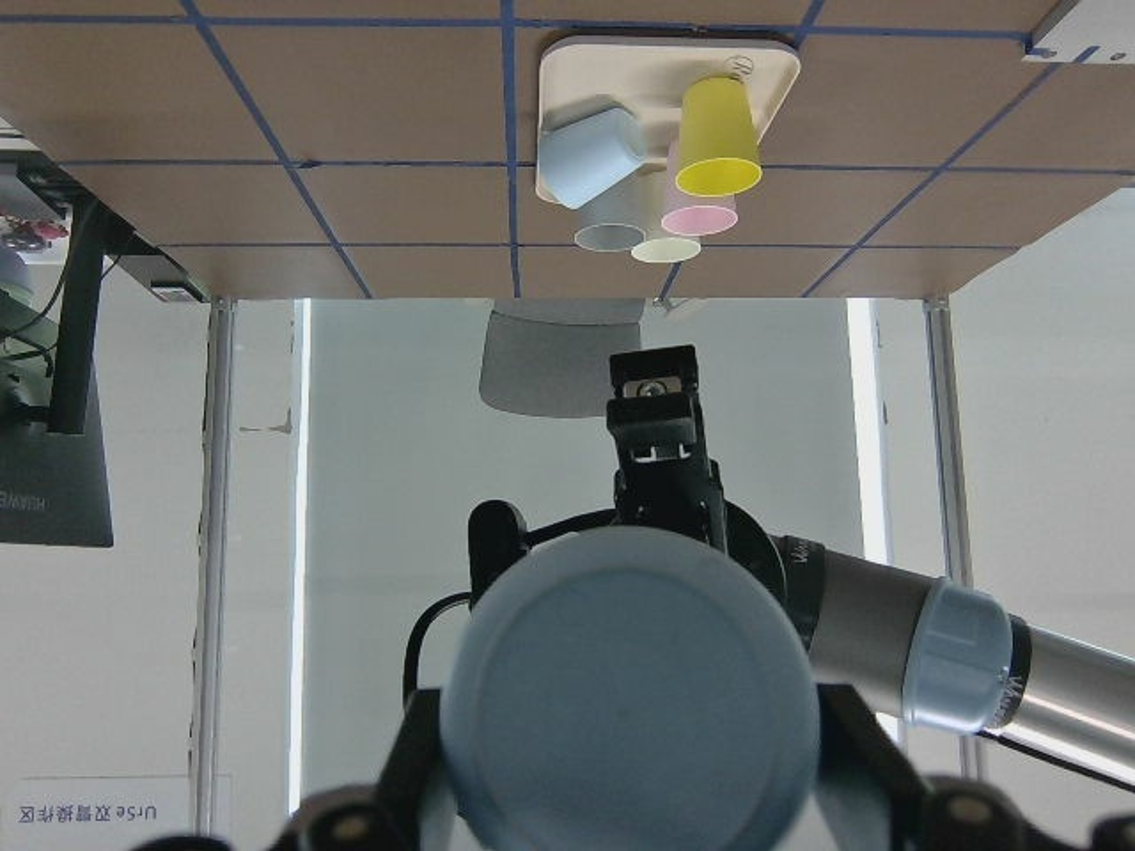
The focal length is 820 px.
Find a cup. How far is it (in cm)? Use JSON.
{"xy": [589, 155], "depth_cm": 77.2}
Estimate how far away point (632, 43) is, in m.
0.674
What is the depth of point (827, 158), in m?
0.889
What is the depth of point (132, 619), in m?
2.311
